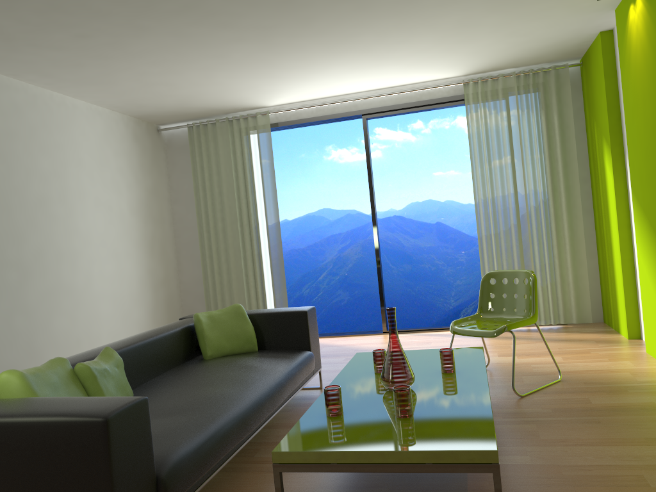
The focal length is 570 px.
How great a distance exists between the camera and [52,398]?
2.06 metres

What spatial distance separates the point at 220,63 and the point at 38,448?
357cm

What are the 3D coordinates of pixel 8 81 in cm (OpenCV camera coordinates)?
(-253, -130, 450)

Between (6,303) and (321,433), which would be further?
(6,303)

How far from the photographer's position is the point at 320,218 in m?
12.4

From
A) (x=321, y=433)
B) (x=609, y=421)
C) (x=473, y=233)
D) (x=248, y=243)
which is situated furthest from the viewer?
(x=473, y=233)

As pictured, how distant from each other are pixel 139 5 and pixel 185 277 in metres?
3.86

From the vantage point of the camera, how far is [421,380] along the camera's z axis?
2.89 metres

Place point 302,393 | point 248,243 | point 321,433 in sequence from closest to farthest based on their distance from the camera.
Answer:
1. point 321,433
2. point 302,393
3. point 248,243

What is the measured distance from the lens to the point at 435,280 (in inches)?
481

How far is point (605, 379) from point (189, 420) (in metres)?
2.75

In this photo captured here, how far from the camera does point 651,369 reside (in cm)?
390

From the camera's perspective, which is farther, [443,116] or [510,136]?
[443,116]

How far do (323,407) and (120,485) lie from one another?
1.01 metres

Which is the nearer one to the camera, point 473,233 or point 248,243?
point 248,243

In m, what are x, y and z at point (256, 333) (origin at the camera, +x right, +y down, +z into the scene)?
(-0.52, 0.63, 4.12)

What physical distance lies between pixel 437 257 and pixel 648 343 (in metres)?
7.92

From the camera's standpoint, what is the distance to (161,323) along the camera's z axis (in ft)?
20.9

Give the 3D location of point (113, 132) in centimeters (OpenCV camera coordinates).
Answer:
(-220, -116, 580)

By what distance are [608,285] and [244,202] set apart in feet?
12.7

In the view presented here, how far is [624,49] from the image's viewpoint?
13.7ft

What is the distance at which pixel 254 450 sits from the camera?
3.10 m

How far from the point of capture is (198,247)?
6.75 metres
